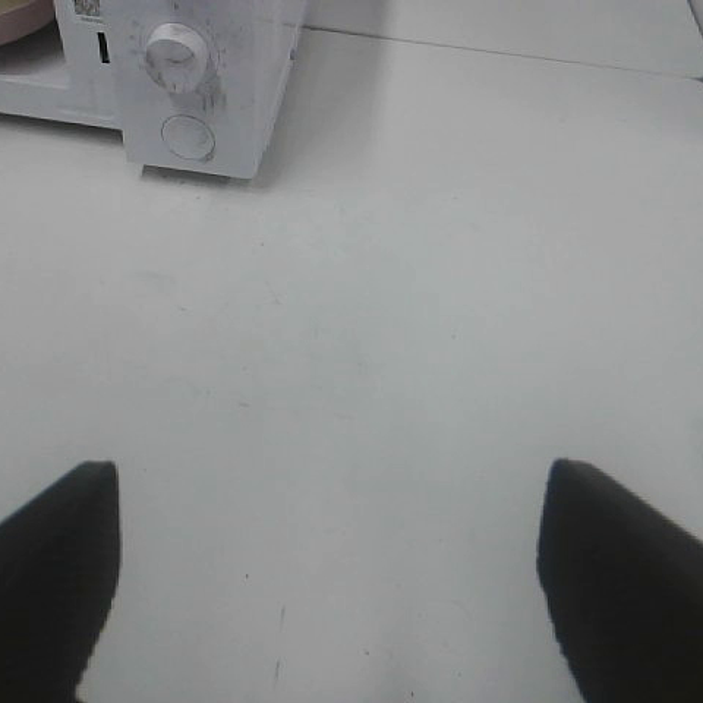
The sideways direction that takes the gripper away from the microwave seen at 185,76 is right.
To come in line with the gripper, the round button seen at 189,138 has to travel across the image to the right.
